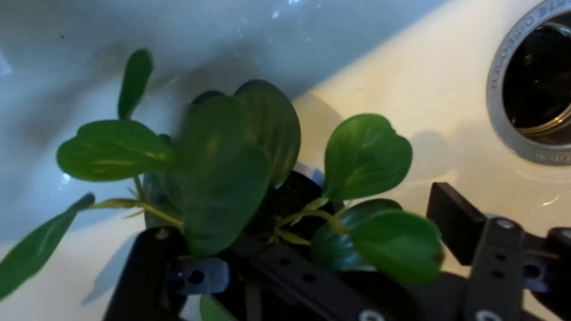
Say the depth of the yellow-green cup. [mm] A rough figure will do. not found
the depth at the surface at <422, 176>? [mm] A rough figure will do. 224 mm
Locate a drain and estimate the distance from the camera (mm). <494, 88>, 212 mm
